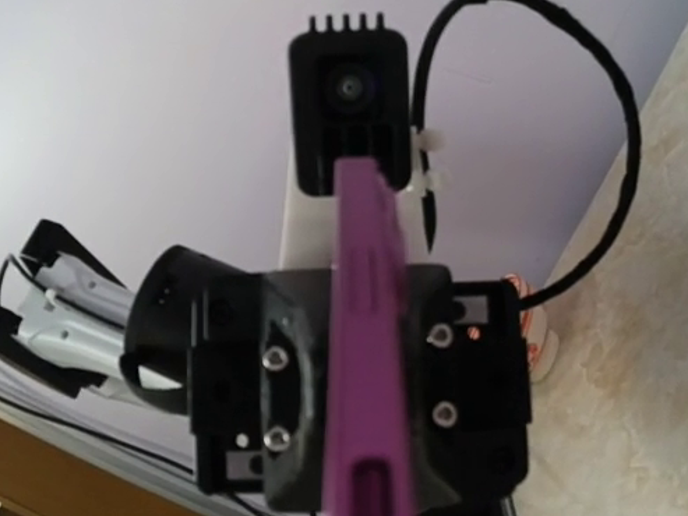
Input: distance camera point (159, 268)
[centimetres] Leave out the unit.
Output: 28.9
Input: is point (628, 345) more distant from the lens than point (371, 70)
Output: yes
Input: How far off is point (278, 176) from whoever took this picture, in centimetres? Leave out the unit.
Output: 76.2
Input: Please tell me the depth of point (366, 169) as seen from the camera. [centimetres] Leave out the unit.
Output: 12.6
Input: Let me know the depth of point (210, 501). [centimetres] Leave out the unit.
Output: 86.6
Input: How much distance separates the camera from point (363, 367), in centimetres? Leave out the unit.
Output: 7.4
